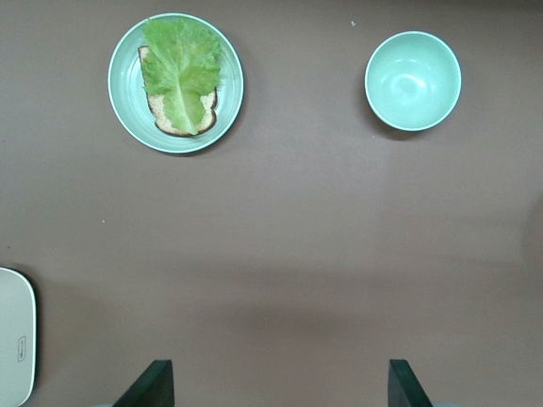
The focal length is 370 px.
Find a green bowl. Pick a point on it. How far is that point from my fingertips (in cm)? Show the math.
Where the fingertips would meet: at (281, 368), depth ~ 16.4 cm
Green bowl: at (413, 71), depth ~ 53.7 cm
Ahead = object depth - fingertip depth = 53.7 - 16.4 = 37.3 cm
Right of the fingertips ~ 17.1 cm
Down from the fingertips ~ -29.8 cm
Straight-line distance = sqrt(ahead**2 + right**2 + down**2) = sqrt(37.3**2 + 17.1**2 + (-29.8)**2) = 50.7 cm
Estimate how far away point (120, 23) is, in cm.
55.0
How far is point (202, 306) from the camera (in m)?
0.591
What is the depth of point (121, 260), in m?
0.585
